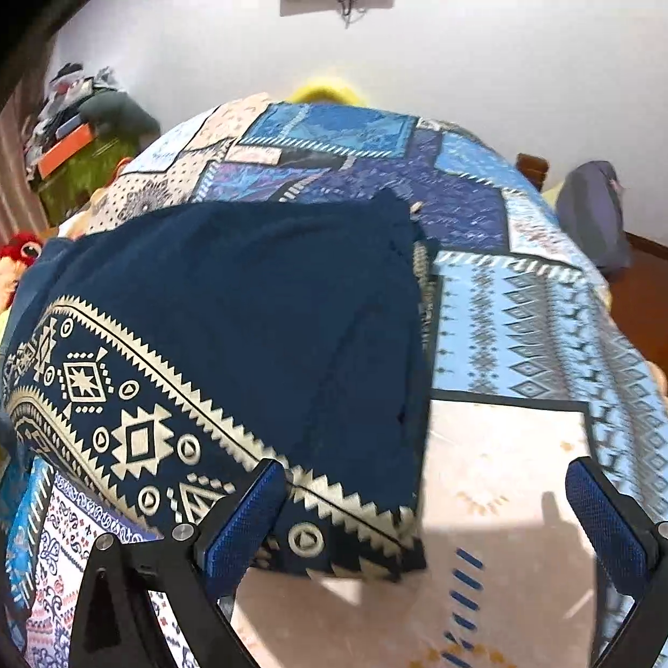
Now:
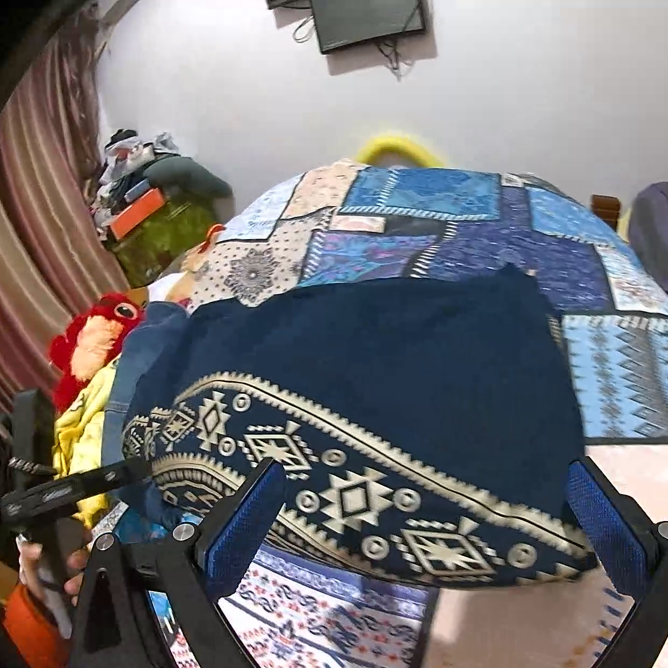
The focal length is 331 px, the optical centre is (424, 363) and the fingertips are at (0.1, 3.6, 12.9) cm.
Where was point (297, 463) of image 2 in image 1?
[96, 395]
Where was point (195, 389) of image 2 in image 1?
[43, 319]
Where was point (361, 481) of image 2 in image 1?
[147, 420]
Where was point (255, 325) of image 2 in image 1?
[104, 250]
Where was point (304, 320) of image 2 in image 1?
[150, 240]
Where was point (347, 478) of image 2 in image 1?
[136, 416]
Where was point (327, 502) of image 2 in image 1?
[116, 442]
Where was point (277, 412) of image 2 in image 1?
[93, 337]
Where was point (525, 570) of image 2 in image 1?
[311, 561]
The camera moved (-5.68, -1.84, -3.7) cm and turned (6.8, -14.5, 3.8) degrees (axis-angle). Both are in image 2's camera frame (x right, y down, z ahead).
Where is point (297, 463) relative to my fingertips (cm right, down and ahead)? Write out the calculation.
In image 1: (96, 395)
Lens distortion: too large to triangulate
Depth by eye ~ 16.8 cm
Right of the camera ~ -7.0 cm
Down from the camera ~ 5.6 cm
From the fingertips = (right, down, depth) - fingertips = (-7.0, 5.6, 16.8) - (0.1, 3.6, 12.9) = (-7.1, 2.0, 3.9) cm
Between the fingers? no
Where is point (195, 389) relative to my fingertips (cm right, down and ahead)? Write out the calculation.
In image 1: (43, 319)
Lens distortion: too large to triangulate
Depth by eye ~ 20.4 cm
Right of the camera ~ -17.1 cm
Down from the camera ~ 2.0 cm
From the fingertips = (right, down, depth) - fingertips = (-17.1, 2.0, 20.4) - (0.1, 3.6, 12.9) = (-17.2, -1.6, 7.5) cm
Between the fingers? no
